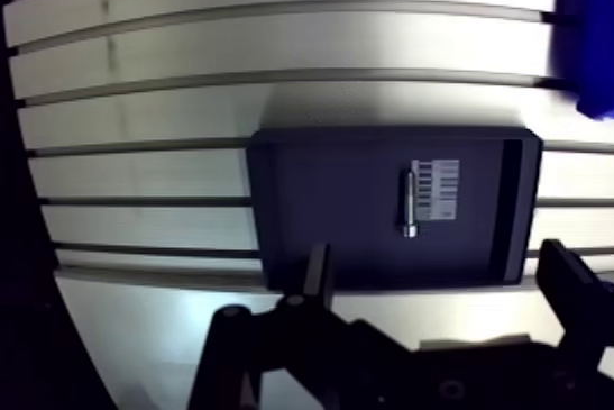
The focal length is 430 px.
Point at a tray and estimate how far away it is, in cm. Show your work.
Pixel: (313, 201)
Edges: (253, 208), (534, 208)
Size in the image = 534 - 253 = 281 px
Physical size ~ 20.9 cm
Depth = focal length * physical size / size in the image = 430 * 20.9 / 281 = 32.0 cm
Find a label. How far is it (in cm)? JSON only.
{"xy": [438, 192], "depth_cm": 32.8}
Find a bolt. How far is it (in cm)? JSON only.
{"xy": [410, 203], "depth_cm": 32.2}
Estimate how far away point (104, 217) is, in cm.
34.7
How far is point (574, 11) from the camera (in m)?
0.27
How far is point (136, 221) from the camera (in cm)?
34.9
